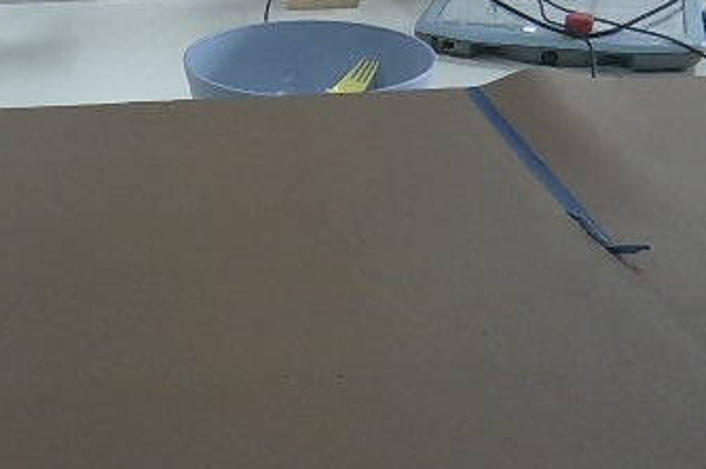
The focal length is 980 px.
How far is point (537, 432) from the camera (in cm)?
35.4
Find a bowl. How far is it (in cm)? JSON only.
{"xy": [263, 58], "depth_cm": 83.4}
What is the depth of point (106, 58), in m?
1.079
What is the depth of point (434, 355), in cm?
39.7
